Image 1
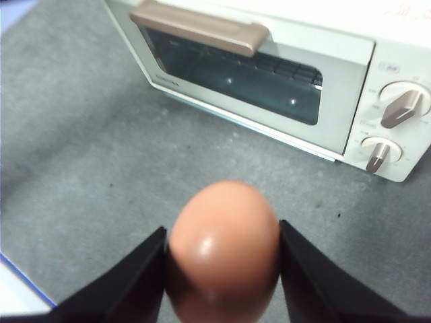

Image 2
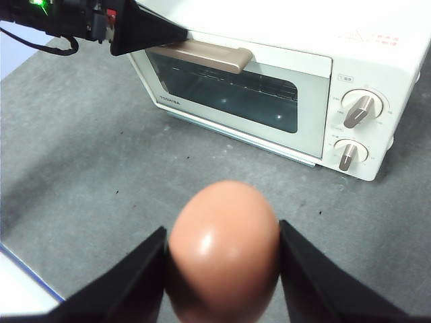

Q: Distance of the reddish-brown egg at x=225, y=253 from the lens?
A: about 9.1 cm
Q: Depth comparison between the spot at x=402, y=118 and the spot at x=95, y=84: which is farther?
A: the spot at x=95, y=84
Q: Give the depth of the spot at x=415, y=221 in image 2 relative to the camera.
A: about 36.6 cm
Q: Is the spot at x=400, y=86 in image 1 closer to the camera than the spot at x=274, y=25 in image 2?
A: yes
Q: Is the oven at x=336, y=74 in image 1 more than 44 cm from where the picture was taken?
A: no
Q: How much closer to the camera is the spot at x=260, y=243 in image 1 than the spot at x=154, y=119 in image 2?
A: 45.9 cm
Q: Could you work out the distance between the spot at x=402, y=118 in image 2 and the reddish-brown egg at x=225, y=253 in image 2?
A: about 45.4 cm
